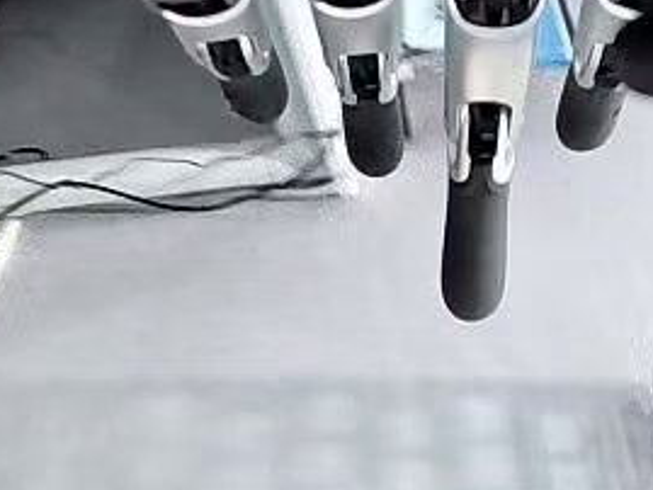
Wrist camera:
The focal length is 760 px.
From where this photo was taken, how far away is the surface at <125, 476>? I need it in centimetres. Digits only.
60.3

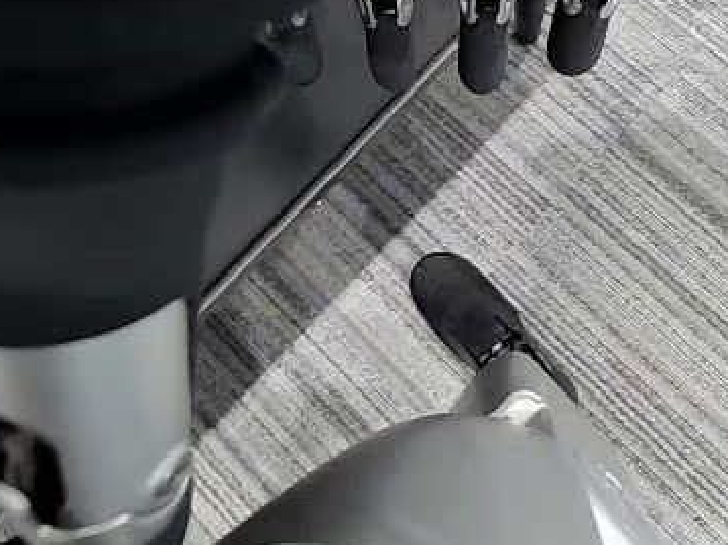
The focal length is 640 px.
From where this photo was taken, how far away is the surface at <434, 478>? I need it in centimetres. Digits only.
11.4

